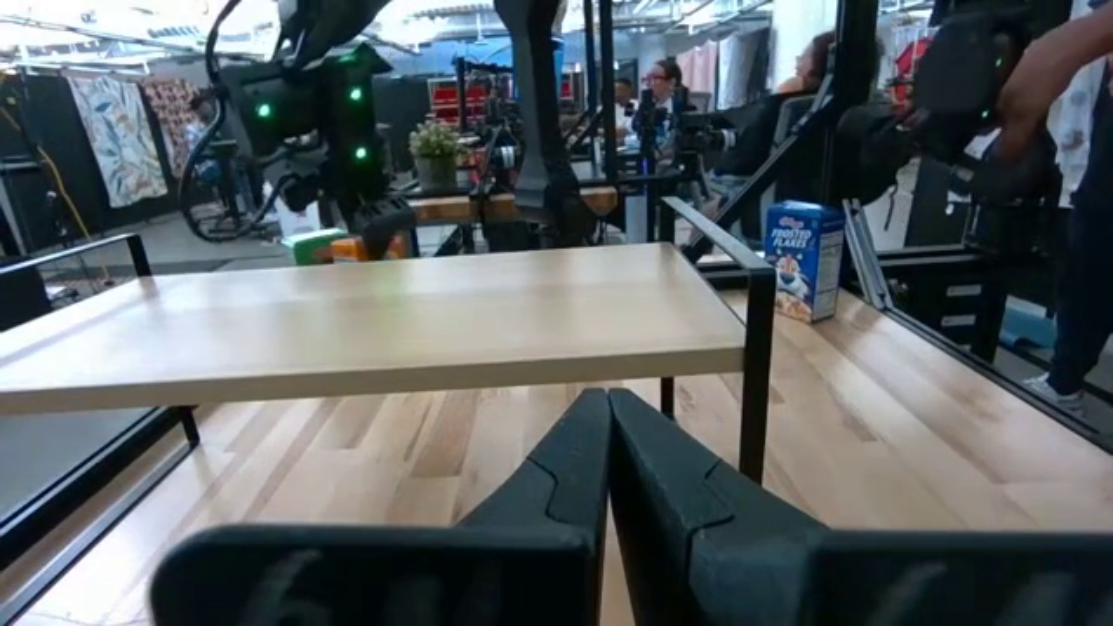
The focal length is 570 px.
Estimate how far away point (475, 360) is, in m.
0.25
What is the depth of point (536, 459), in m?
0.07
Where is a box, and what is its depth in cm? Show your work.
Pixel: (806, 225)
Edges: (797, 318), (807, 204)
Span in pixels = sqrt((807 - 797)**2 + (318 - 204)**2) = 114 px
True span ~ 13.2 cm
Distance = focal length * true span / span in pixels = 570 * 13.2 / 114 = 66.0 cm
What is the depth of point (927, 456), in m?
0.40
